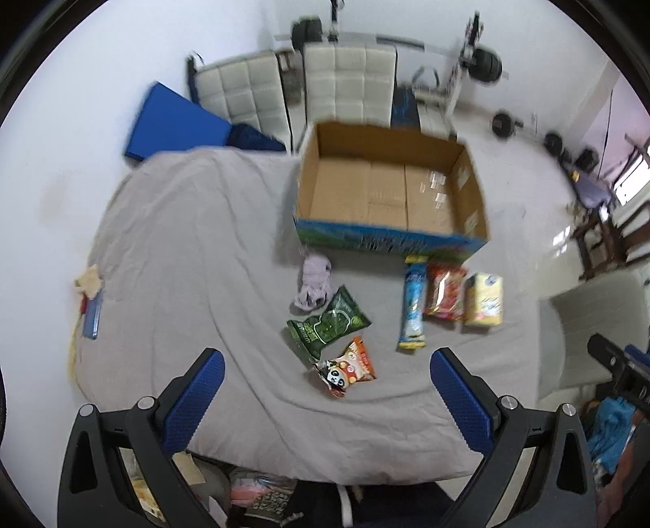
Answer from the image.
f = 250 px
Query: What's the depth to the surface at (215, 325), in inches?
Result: Roughly 14.8 inches.
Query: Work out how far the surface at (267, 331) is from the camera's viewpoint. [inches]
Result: Roughly 14.7 inches.
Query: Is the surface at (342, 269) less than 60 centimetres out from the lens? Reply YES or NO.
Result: YES.
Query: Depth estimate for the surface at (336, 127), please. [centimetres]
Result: Roughly 44.2 centimetres.
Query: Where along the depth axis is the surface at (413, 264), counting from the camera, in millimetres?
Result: Roughly 403 millimetres.
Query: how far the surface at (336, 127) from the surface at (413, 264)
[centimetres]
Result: Roughly 31.0 centimetres.
